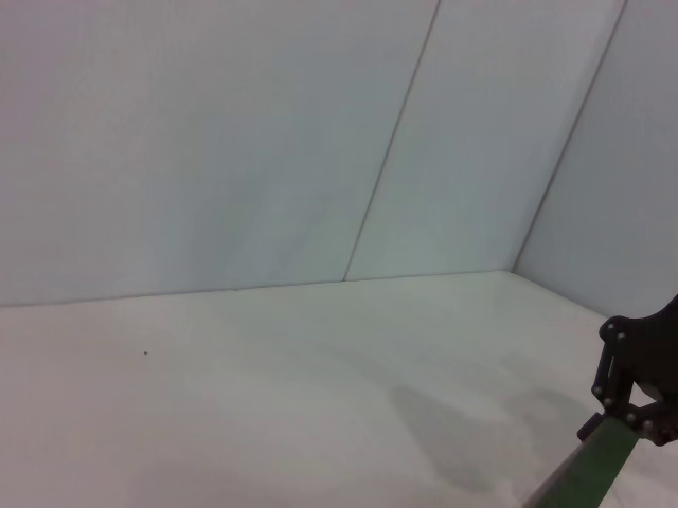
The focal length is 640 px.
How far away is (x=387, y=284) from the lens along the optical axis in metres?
0.682

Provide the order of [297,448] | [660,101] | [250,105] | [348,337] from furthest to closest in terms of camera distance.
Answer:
[660,101], [348,337], [250,105], [297,448]

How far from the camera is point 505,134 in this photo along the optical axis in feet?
2.383

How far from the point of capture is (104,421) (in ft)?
1.055

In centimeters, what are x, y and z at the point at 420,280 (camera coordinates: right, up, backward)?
(10.0, -2.7, -73.4)

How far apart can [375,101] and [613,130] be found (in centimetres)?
40.6

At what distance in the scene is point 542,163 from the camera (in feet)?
2.707

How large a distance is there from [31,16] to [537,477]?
388 mm

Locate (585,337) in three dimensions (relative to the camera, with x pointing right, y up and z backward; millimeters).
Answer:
(282, -89, -724)

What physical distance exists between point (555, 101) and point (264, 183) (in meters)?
0.436

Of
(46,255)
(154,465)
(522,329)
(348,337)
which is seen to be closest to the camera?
(154,465)

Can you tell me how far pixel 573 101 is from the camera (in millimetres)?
805

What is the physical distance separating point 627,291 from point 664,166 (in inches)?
6.27

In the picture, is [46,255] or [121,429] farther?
[46,255]

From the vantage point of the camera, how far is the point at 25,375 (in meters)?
0.338

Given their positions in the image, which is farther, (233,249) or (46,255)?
(233,249)

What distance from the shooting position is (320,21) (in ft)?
1.519

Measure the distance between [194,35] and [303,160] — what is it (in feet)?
0.479

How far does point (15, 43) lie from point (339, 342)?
295 mm

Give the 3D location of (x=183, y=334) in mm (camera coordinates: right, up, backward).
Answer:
(-99, -52, -434)

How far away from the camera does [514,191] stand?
0.808 metres

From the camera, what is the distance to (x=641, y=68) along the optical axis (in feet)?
2.551

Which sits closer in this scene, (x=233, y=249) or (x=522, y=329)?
(x=233, y=249)
